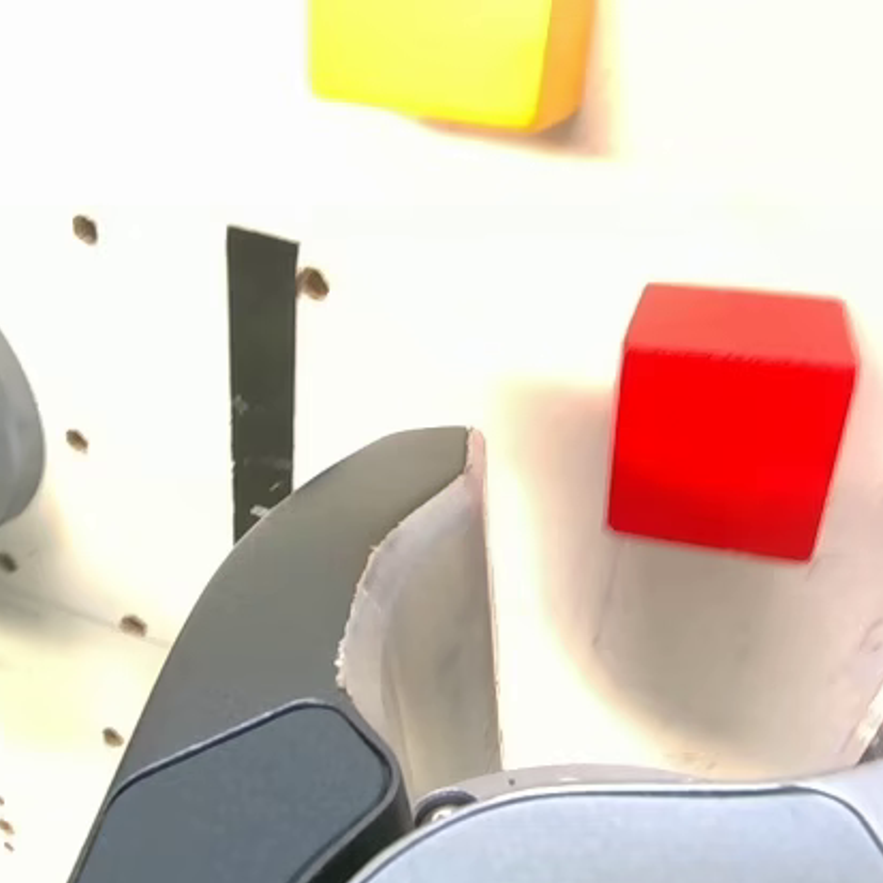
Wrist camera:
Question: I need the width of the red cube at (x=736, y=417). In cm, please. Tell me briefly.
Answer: Around 3.9 cm, I'd say.

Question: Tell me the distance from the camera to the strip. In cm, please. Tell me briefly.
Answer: Roughly 22.0 cm from the viewpoint.

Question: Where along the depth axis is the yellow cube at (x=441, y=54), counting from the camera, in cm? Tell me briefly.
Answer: Estimated at 13.1 cm.

